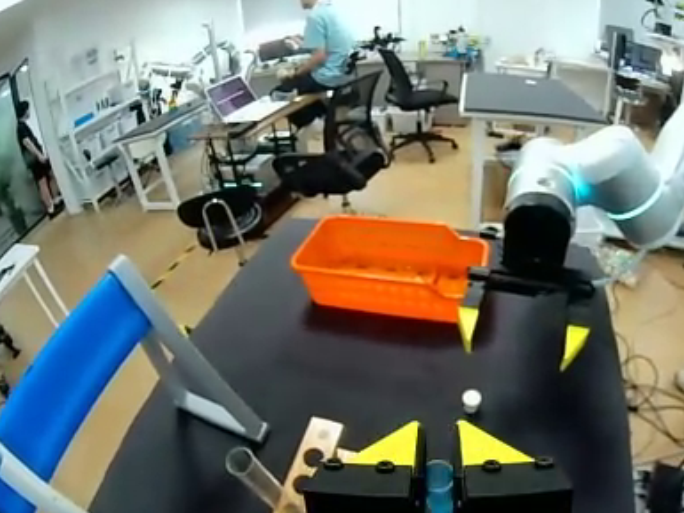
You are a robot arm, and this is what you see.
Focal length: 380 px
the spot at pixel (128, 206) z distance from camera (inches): 135.3
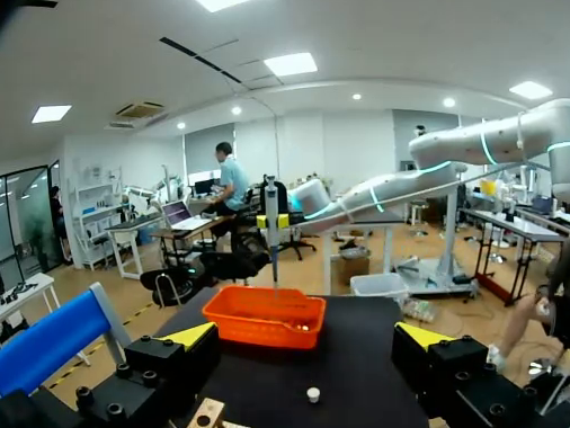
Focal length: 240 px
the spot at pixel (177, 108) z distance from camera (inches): 152.6
